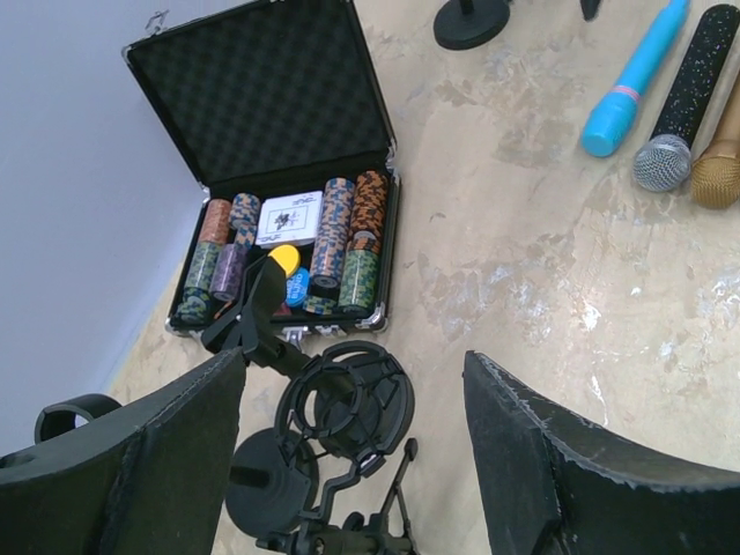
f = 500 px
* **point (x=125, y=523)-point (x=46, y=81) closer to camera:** point (x=125, y=523)
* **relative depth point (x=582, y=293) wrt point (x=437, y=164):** -144 mm
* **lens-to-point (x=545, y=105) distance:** 602 mm
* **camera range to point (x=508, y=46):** 671 mm
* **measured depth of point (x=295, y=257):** 622 mm
